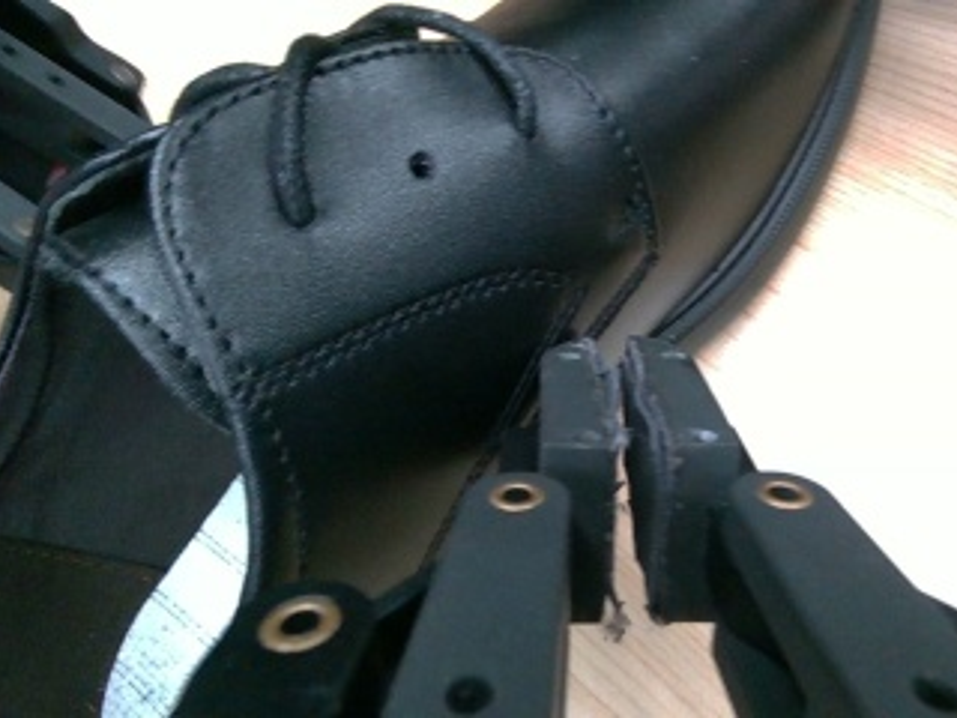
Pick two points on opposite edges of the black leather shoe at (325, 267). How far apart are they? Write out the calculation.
True size: about 6.2 cm
Edges: (183, 102), (489, 458)
Size in pixels = sqrt((489 - 183)^2 + (458 - 102)^2) = 469 px
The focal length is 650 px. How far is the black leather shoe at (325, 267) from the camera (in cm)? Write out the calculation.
Distance = focal length * true size / size in pixels = 650 * 6.2 / 469 = 8.6 cm
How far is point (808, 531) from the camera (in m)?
0.065
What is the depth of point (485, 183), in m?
0.089
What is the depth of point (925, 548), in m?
0.130
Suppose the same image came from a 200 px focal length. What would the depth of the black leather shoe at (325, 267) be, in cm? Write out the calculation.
Distance = focal length * true size / size in pixels = 200 * 6.2 / 469 = 2.6 cm
